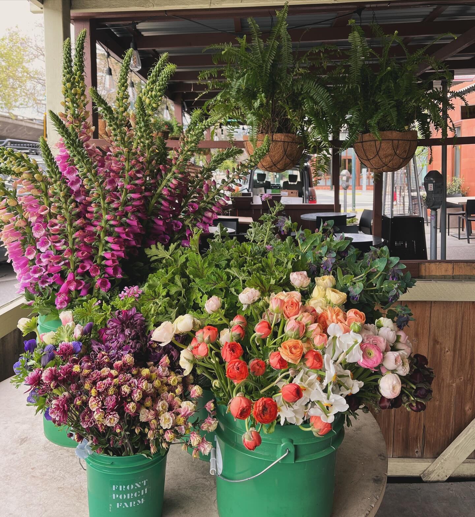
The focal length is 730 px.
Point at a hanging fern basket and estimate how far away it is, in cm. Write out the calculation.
Pixel: (386, 150)
Edge pixels: (356, 154), (416, 146)
Apparent span = √((416 - 356)² + (154 - 146)²) = 61 px
Physical span ≈ 32.5 cm
Distance = focal length · physical span / apparent span = 730 · 32.5 / 61 = 388.9 cm
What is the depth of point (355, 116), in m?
3.807
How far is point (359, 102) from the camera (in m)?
3.833
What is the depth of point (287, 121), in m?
3.915
